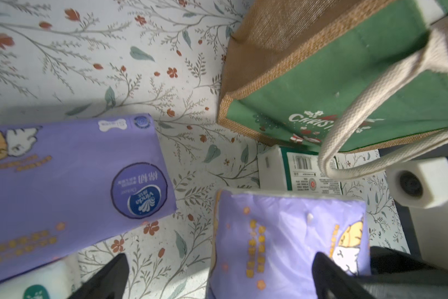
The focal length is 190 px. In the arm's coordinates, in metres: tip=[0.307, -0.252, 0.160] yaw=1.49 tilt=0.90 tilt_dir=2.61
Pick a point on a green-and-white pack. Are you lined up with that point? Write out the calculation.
Green-and-white pack: pixel (292, 169)
Spot straight below the gripper: (159, 240)
Error right in the image ≈ 0.165 m
Error up in the image ≈ 0.084 m
Image right, in the arm's axes = (cos(yaw), sin(yaw)) = (cos(1.49), sin(1.49)) = (0.081, 0.997)
Image up, in the arm's axes = (-sin(yaw), cos(yaw)) = (-0.997, 0.081)
Move = error right · image right + error up · image up = 0.165 · (0.081, 0.997) + 0.084 · (-0.997, 0.081) = (-0.070, 0.171) m
Target = tip + move = (0.307, -0.252) + (-0.070, 0.171) = (0.237, -0.081) m
Length of the move = √((-0.070)² + 0.171²) = 0.185 m
Lined up (within 0.02 m)? 0.185 ≥ 0.02, so no
